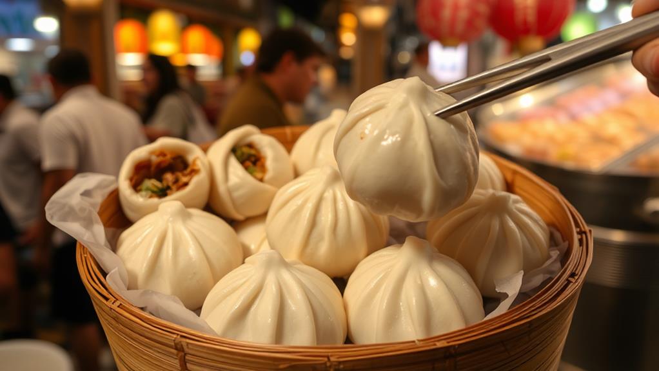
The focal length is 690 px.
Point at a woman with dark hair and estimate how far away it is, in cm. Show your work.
Pixel: (171, 104)
Edge pixels: (146, 60), (191, 141)
Size in pixels = √((191 - 146)² + (141 - 60)²) = 93 px
Real size ≈ 50.0 cm
Depth = focal length × real size / size in pixels = 690 × 50.0 / 93 = 371.0 cm
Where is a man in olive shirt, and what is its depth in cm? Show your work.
Pixel: (274, 81)
Edge pixels: (221, 135), (309, 37)
Size in pixels = √((309 - 221)² + (135 - 37)²) = 132 px
Real size ≈ 55.0 cm
Depth = focal length × real size / size in pixels = 690 × 55.0 / 132 = 287.5 cm
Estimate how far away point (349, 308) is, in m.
1.331
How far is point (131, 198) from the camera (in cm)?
152.0
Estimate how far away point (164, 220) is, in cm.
143.1
